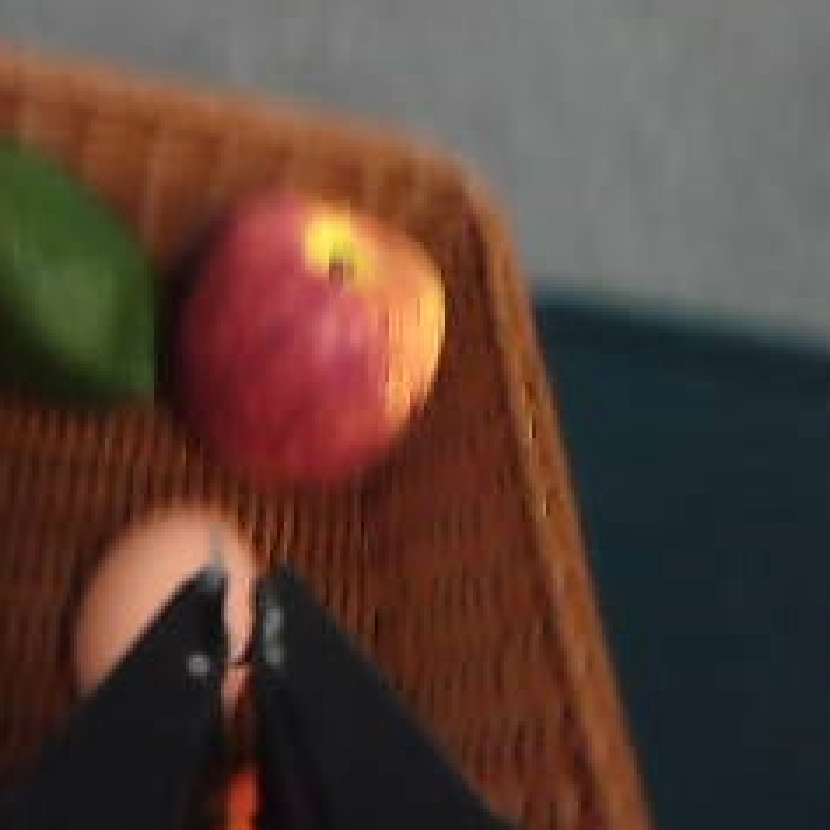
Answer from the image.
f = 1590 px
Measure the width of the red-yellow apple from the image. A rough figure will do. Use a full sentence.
The red-yellow apple is approximately 67 mm in width.
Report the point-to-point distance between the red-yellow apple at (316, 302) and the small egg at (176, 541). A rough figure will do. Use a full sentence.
The vector from the red-yellow apple at (316, 302) to the small egg at (176, 541) has a length of 69 mm.
